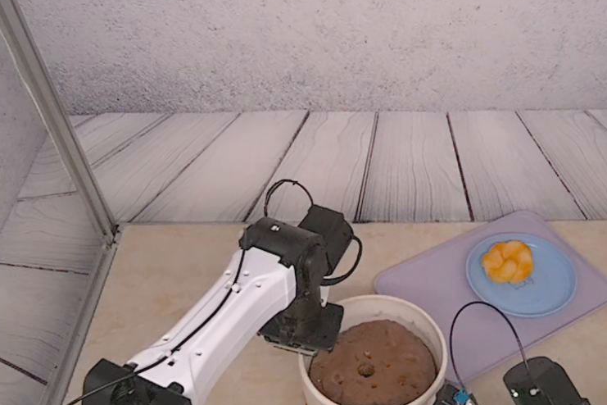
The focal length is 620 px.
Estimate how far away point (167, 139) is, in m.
1.12
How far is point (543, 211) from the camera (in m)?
1.25
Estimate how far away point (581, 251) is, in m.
1.18
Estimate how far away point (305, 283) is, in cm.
64.9
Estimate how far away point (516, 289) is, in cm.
112.3
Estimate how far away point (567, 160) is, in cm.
115.9
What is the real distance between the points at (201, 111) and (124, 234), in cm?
33.0
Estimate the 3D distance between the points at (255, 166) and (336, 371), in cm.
47.3
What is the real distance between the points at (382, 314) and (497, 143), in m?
0.41
